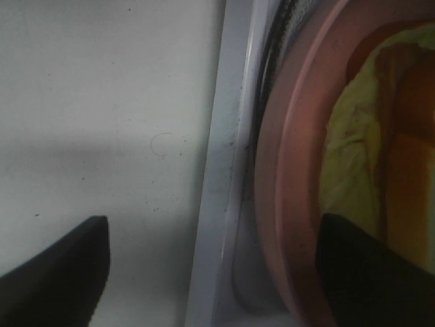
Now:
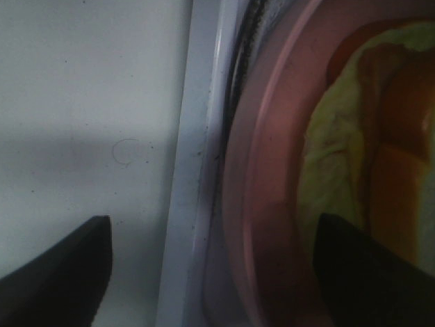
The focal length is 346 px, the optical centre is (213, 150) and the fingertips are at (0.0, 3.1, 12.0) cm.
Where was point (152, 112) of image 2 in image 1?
[186, 108]
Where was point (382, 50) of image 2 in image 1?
[398, 49]
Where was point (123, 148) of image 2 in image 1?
[160, 141]
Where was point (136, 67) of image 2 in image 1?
[173, 67]
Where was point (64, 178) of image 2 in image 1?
[109, 168]
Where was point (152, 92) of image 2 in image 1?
[187, 90]
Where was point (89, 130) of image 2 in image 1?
[131, 124]
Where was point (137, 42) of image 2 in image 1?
[175, 43]
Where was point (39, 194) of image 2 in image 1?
[88, 182]
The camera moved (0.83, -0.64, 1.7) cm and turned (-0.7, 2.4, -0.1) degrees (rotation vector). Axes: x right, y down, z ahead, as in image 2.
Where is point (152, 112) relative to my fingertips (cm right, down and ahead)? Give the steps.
Same point in image 1: (186, 108)
Lens distortion: small
Corrected for the turn = (186, 108) rotated by (0.7, -2.4, 0.1) degrees = (171, 103)
Disparity in x = 171 − 152 = 19 px
Pixels from centre = 171 − 213 = -42 px
Depth = (focal length × move right − pixels from centre × move ahead) ÷ disparity = (346 × 0.83 − (-42) × 1.7) ÷ 19 = (287.18 − (-71.4)) ÷ 19 = 358.58 ÷ 19 = 18.9 cm
Right of the camera = (x − centre x) × depth ÷ focal length = (152 − 213) × 18.9 ÷ 346 = -3.3 cm
Down from the camera = (y − centre y) × depth ÷ focal length = (112 − 150) × 18.9 ÷ 346 = -2.1 cm
From the fingertips = (right, down, depth) − fingertips = (-3.3, -2.1, 18.9) − (0.0, 3.1, 12.0) = (-3.3, -5.2, 6.9) cm
Is that point where the fingertips would close? no
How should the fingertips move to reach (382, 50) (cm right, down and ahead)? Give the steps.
Same point in image 1: (398, 49)
Lens distortion: small
Corrected for the turn = (398, 49) rotated by (0.7, -2.4, 0.1) degrees = (381, 47)
Disparity in y = 47 − 50 = -3 px, too small to triangulate
Depth by eye ≈ 13.0 cm
Right of the camera = (x − centre x) × depth ÷ focal length = (382 − 213) × 13.0 ÷ 346 = 6.3 cm
Down from the camera = (y − centre y) × depth ÷ focal length = (50 − 150) × 13.0 ÷ 346 = -3.8 cm
From the fingertips = (right, down, depth) − fingertips = (6.3, -3.8, 13.0) − (0.0, 3.1, 12.0) = (6.3, -6.9, 1.0) cm
Is that point where the fingertips would close? no
